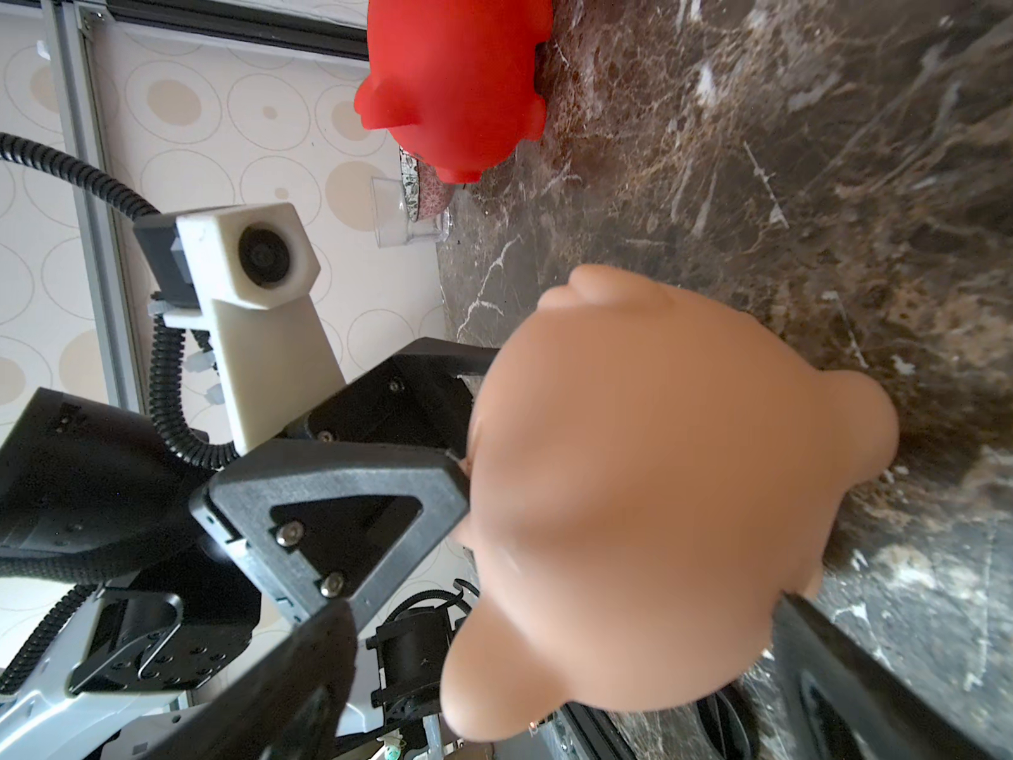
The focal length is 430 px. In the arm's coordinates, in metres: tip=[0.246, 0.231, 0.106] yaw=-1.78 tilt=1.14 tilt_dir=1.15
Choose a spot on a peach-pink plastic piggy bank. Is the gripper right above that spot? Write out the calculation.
Peach-pink plastic piggy bank: at (668, 452)
Spot straight below the gripper: (842, 515)
Error right in the image ≈ 0.006 m, after correcting for the viewing angle (in raw pixels, the point is left of the landing spot)
Error up in the image ≈ 0.037 m
Image right, in the arm's axes = (cos(yaw), sin(yaw)) = (cos(-1.78), sin(-1.78)) = (-0.208, -0.978)
Image up, in the arm's axes = (-sin(yaw), cos(yaw)) = (0.978, -0.208)
Move = error right × image right + error up × image up = 0.006 × (-0.208, -0.978) + 0.037 × (0.978, -0.208) = (0.035, -0.014) m
Target = tip + move = (0.246, 0.231) + (0.035, -0.014) = (0.281, 0.217) m
Distance to move = √(0.035² + (-0.014)²) = 0.038 m
Lined up (within 0.02 m)? 0.038 ≥ 0.02, so no
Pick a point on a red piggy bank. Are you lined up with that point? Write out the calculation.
Red piggy bank: at (449, 93)
Spot straight below the gripper: (842, 515)
Error right in the image ≈ -0.207 m
Error up in the image ≈ 0.155 m
Image right, in the arm's axes = (cos(yaw), sin(yaw)) = (cos(-1.78), sin(-1.78)) = (-0.208, -0.978)
Image up, in the arm's axes = (-sin(yaw), cos(yaw)) = (0.978, -0.208)
Move = error right × image right + error up × image up = -0.207 × (-0.208, -0.978) + 0.155 × (0.978, -0.208) = (0.195, 0.170) m
Target = tip + move = (0.246, 0.231) + (0.195, 0.170) = (0.441, 0.401) m
Distance to move = √(0.195² + 0.170²) = 0.259 m
Lined up (within 0.02 m)? 0.259 ≥ 0.02, so no
